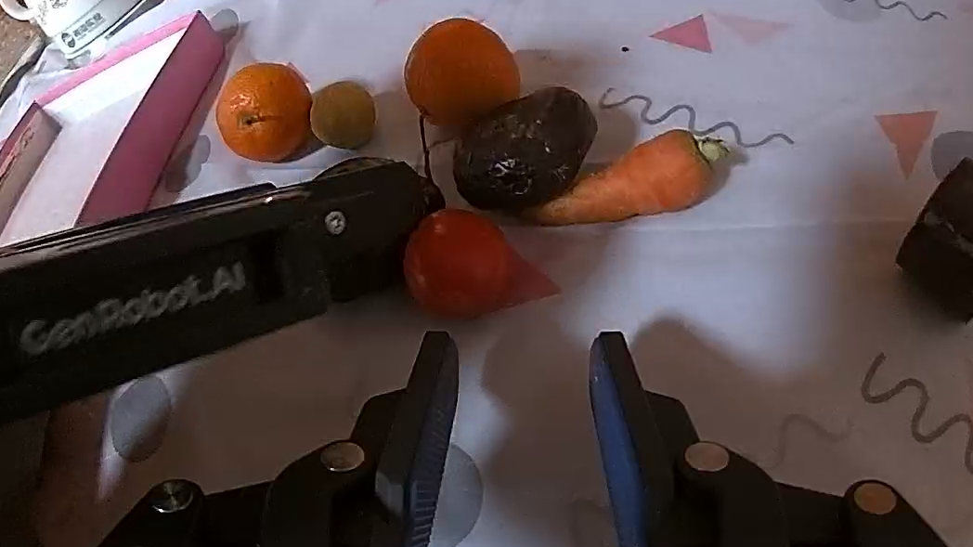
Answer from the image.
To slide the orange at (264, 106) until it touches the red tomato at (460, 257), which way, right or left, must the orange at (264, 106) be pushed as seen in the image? right
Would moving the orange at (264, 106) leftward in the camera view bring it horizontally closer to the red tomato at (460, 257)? no
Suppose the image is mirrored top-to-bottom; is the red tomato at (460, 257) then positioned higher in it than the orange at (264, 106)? yes
